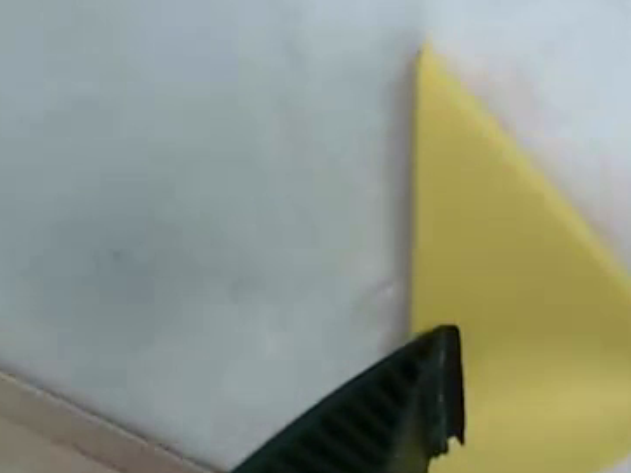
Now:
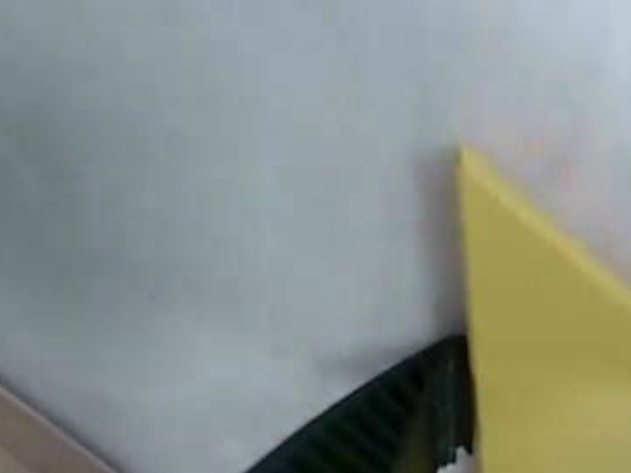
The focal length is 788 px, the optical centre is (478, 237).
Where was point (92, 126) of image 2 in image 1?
[31, 125]
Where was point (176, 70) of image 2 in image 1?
[79, 54]
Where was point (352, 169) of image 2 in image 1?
[249, 99]
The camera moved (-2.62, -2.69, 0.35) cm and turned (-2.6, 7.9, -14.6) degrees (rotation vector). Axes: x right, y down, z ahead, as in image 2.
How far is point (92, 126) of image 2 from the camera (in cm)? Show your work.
Same point in image 1: (31, 125)
Lens distortion: small
Without the rotation = (31, 125) rotated by (2.6, -7.9, 14.6) degrees = (-77, -59)
Disparity in y = -59 - 126 = -185 px
Pixels from centre = -59 - 237 = -296 px
Depth = (focal length × move down - pixels from centre × move ahead) / disparity = (788 × (-2.69) - (-296) × 0.35) / (-185) = (-2119.72 - (-103.6)) / (-185) = -2016.12 / (-185) = 10.9 cm
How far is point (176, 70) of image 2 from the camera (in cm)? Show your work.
Same point in image 1: (79, 54)
Lens distortion: small
Without the rotation = (79, 54) rotated by (2.6, -7.9, 14.6) degrees = (-3, -119)
Disparity in y = -119 - 70 = -189 px
Pixels from centre = -119 - 237 = -356 px
Depth = (focal length × move down - pixels from centre × move ahead) / disparity = (788 × (-2.69) - (-356) × 0.35) / (-189) = (-2119.72 - (-124.6)) / (-189) = -1995.12 / (-189) = 10.6 cm
